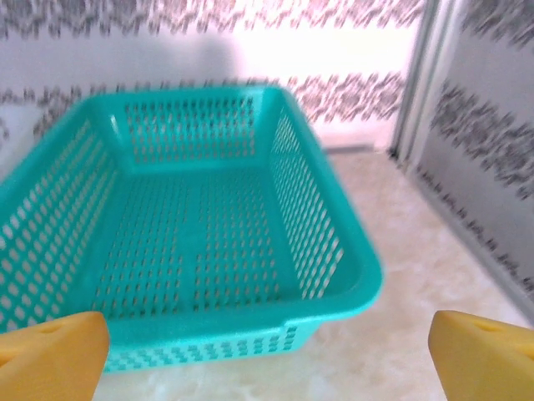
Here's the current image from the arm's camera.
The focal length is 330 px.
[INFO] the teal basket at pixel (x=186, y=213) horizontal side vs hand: Left.
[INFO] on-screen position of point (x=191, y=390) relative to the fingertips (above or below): Below.
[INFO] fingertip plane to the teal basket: 27.2 cm.
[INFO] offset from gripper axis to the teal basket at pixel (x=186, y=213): 9.3 cm left and 10.4 cm down.
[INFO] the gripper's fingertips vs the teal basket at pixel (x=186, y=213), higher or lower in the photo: Lower.
